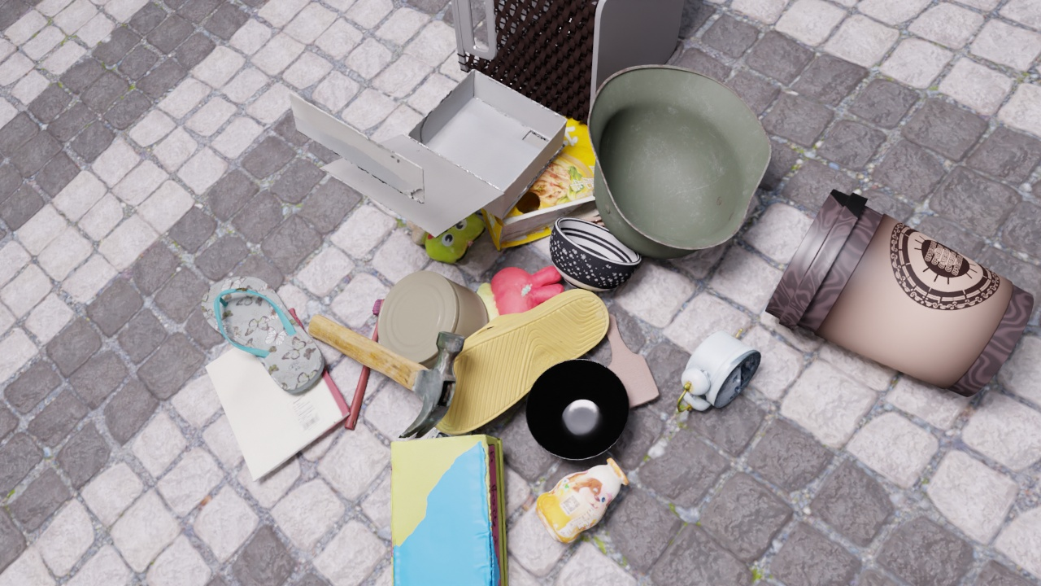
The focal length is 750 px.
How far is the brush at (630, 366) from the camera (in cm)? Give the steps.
Opposite edges: (610, 316), (655, 399)
Actual size parallel to the image plane: about 12.1 cm
Size in the image = sqrt((655 - 610)^2 + (399 - 316)^2) = 94 px
Distance from the camera = focal length * actual size / size in the image = 750 * 12.1 / 94 = 96.5 cm
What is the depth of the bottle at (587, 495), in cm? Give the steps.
Opposite edges: (544, 526), (623, 470)
Actual size parallel to the image plane: about 11.0 cm
Size in the image = sqrt((623 - 544)^2 + (526 - 470)^2) = 97 px
Distance from the camera = focal length * actual size / size in the image = 750 * 11.0 / 97 = 85.1 cm
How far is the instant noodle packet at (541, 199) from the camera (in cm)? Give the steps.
Opposite edges: (592, 148), (497, 250)
Actual size parallel to the image plane: about 19.9 cm
Size in the image = sqrt((592 - 497)^2 + (250 - 148)^2) = 139 px
Distance from the camera = focal length * actual size / size in the image = 750 * 19.9 / 139 = 107.4 cm
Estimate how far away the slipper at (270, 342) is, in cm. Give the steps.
Opposite edges: (214, 284), (318, 382)
Actual size parallel to the image plane: about 20.2 cm
Size in the image = sqrt((318 - 214)^2 + (382 - 284)^2) = 143 px
Distance from the camera = focal length * actual size / size in the image = 750 * 20.2 / 143 = 105.9 cm
